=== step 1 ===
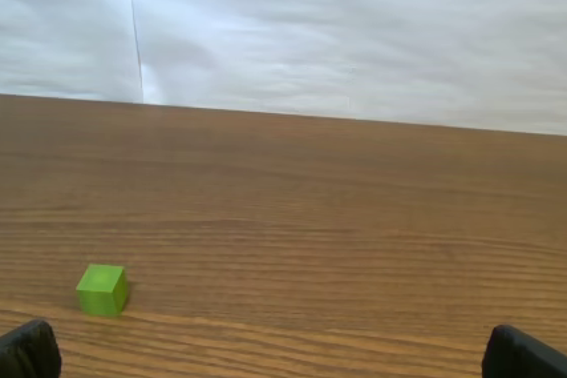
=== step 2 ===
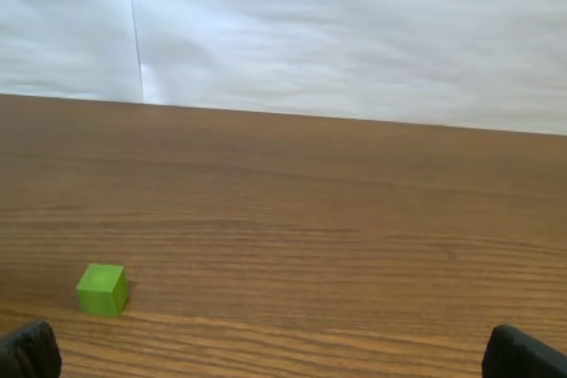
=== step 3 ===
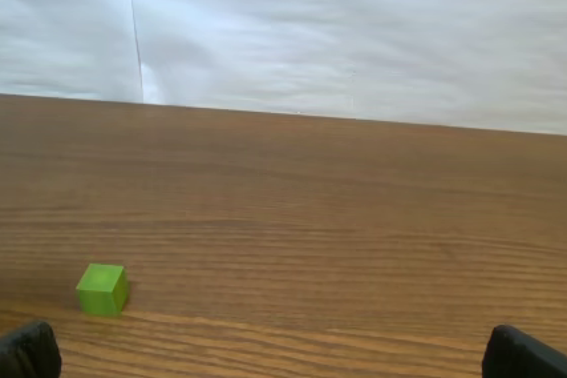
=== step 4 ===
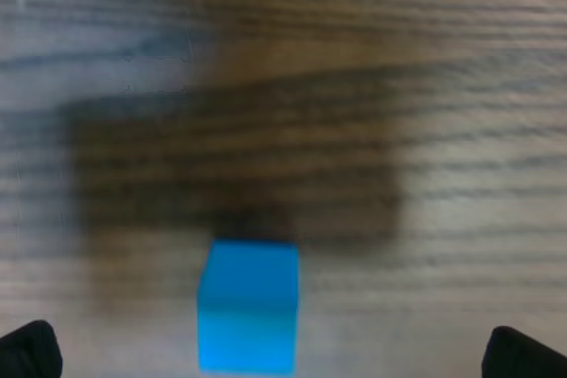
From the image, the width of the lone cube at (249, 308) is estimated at 2.5cm.
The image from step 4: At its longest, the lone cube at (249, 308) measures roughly 3.8cm.
